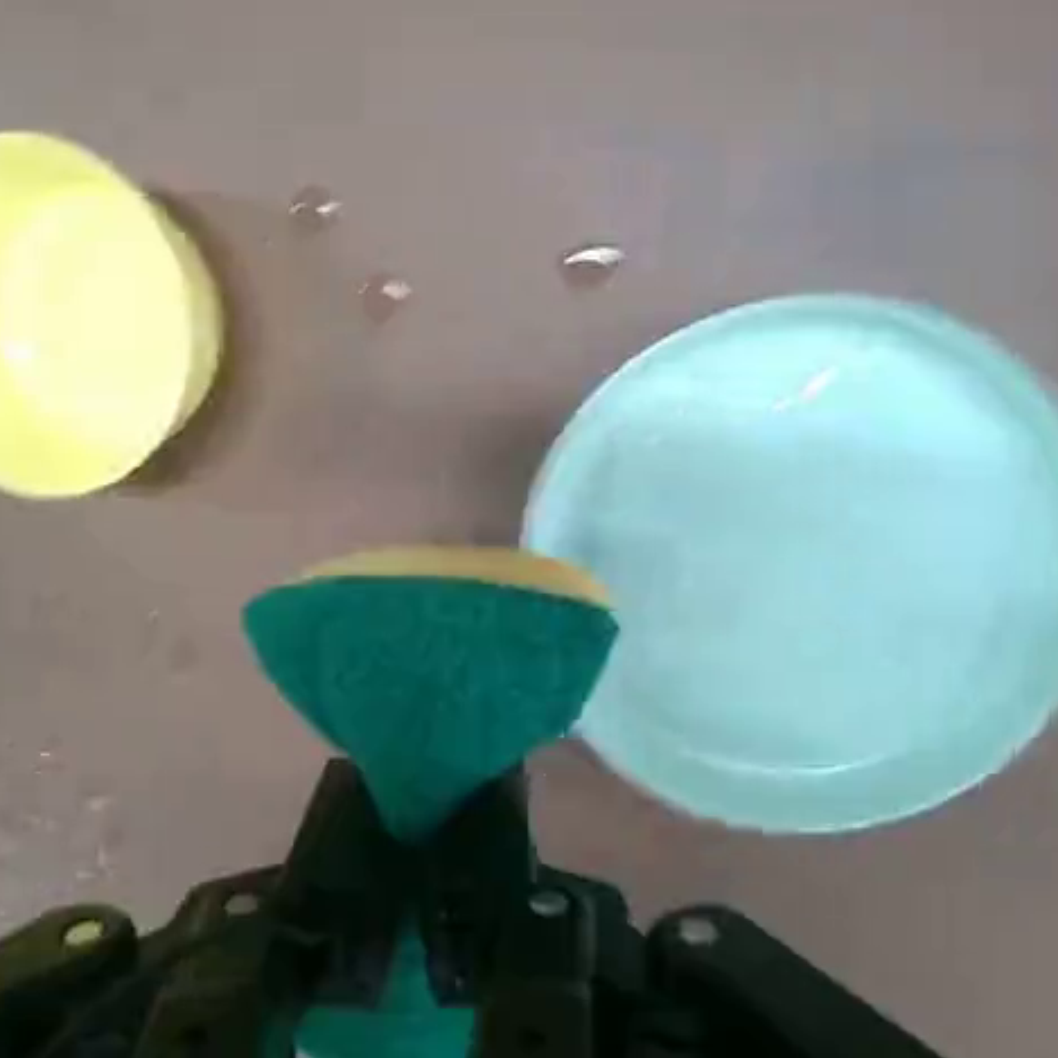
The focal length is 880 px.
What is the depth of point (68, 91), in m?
0.316
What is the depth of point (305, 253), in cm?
31.3
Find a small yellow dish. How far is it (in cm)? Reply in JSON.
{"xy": [50, 330], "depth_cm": 33.2}
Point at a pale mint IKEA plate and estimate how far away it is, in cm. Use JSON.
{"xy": [838, 508], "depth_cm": 29.5}
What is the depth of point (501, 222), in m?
0.298
